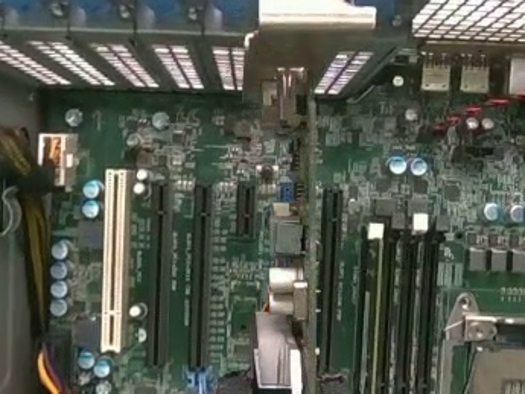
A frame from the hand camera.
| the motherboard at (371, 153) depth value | 11.3 inches |
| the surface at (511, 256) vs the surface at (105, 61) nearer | the surface at (105, 61) |
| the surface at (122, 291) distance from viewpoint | 10.6 inches |
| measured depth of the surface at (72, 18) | 7.0 inches |
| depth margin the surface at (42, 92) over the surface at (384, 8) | 4.4 inches |
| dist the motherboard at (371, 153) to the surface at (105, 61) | 5.2 inches |
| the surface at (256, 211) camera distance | 11.1 inches |
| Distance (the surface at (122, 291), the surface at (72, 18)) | 5.2 inches |
